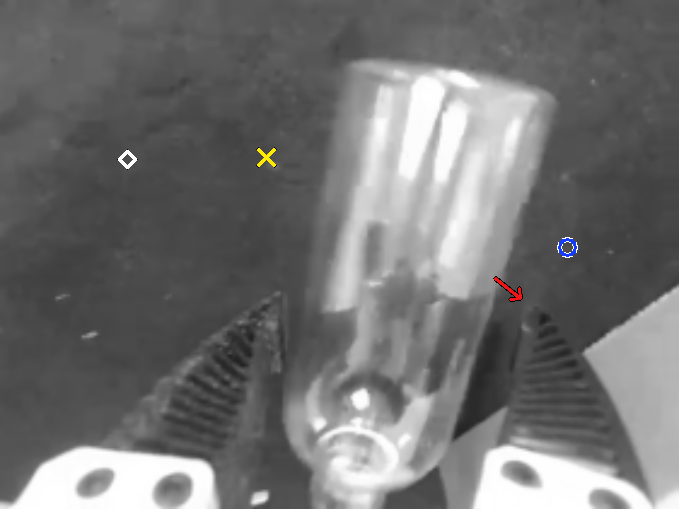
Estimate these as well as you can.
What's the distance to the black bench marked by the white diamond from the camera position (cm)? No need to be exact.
12
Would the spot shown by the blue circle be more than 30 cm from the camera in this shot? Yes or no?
No.
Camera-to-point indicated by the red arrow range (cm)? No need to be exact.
13
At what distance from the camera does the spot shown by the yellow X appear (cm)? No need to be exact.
12
